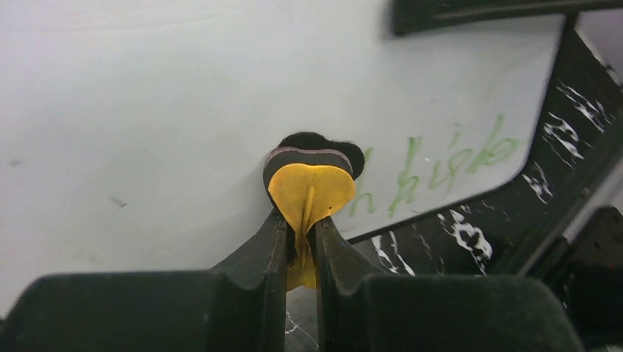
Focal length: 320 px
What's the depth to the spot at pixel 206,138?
approx. 113 millimetres
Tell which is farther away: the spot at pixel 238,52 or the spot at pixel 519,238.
the spot at pixel 519,238
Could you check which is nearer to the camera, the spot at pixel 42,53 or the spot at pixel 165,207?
the spot at pixel 42,53
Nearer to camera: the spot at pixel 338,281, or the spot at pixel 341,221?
the spot at pixel 338,281
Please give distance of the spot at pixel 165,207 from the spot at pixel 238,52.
approx. 70 millimetres
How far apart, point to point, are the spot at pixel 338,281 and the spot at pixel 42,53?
approx. 100 millimetres
